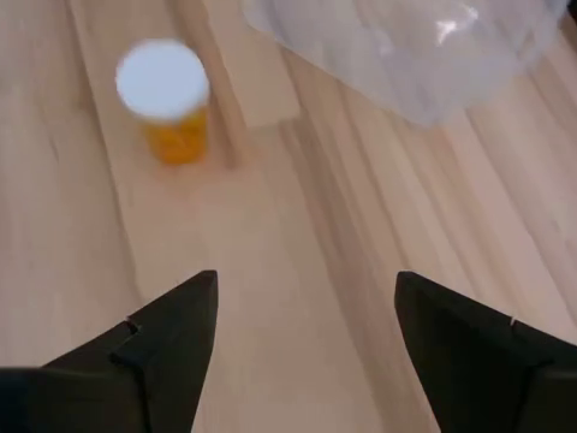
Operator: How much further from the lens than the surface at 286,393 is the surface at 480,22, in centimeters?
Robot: 9.9 cm
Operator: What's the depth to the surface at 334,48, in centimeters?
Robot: 29.4 cm
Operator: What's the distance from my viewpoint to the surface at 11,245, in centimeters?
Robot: 22.6 cm
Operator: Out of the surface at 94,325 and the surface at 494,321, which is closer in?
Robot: the surface at 494,321
